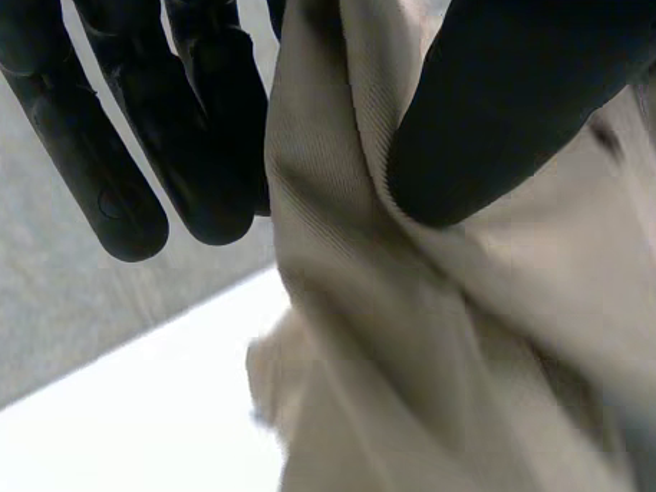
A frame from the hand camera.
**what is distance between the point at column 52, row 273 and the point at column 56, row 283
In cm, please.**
The distance is about 1.3 cm.

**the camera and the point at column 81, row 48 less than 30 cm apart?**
No

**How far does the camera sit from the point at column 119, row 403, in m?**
It's about 0.538 m away.

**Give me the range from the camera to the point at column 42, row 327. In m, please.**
It's 0.641 m away.

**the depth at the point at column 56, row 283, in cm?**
Around 64.6 cm.

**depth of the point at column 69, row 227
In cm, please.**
It's roughly 64.9 cm from the lens.

